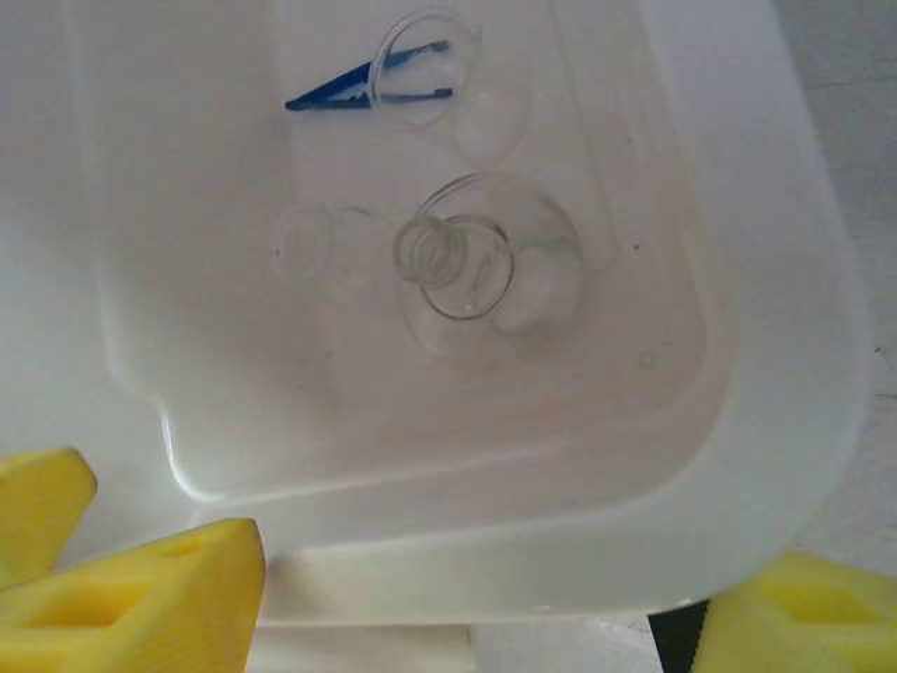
planar end effector move to the blue tweezers at pixel (x=318, y=98) (centimeters; positive means right and up):
-7.3, +5.7
